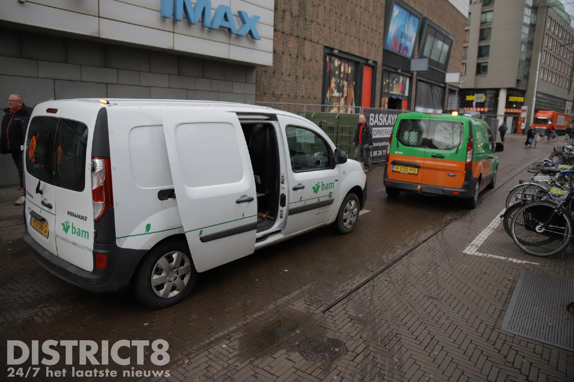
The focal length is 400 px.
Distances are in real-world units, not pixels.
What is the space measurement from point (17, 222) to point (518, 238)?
798 cm

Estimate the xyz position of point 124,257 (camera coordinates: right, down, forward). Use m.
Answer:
(-1.46, 0.60, 3.62)

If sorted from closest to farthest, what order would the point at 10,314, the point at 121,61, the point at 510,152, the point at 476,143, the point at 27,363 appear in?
the point at 27,363, the point at 10,314, the point at 476,143, the point at 121,61, the point at 510,152

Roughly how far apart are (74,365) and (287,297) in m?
2.12

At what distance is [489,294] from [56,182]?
4.80 metres

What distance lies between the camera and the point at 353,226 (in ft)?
22.4

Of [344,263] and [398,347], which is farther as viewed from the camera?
[344,263]

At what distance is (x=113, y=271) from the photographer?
11.8 ft

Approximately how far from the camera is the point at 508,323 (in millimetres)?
4020

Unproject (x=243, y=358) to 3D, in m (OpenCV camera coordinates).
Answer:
(-0.36, 1.39, 3.33)

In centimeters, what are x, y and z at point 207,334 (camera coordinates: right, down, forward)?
(-73, 131, 366)

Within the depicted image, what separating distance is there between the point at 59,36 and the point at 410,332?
32.4 feet

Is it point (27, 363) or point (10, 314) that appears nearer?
point (27, 363)

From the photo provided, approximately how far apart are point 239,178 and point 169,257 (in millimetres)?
1127

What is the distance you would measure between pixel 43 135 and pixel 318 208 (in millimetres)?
3504

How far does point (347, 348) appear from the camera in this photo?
11.5ft

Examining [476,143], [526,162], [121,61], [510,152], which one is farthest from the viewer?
[510,152]

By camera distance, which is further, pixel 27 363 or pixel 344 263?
pixel 344 263

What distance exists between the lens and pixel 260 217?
555 cm

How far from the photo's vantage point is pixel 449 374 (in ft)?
10.5

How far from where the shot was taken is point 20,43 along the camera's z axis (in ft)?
29.0

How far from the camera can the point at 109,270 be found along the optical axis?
141 inches

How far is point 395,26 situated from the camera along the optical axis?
76.8 ft
